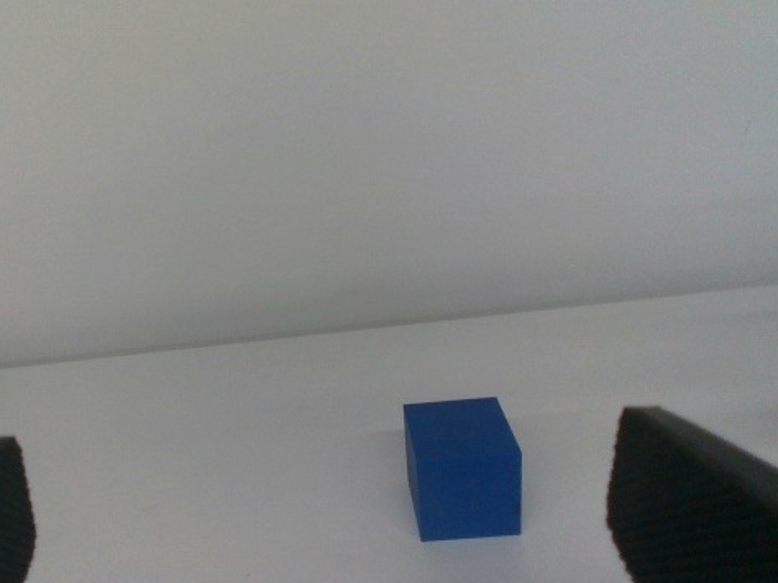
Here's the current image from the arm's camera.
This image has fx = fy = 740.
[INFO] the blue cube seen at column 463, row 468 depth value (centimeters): 35
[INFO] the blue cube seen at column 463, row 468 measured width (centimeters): 5
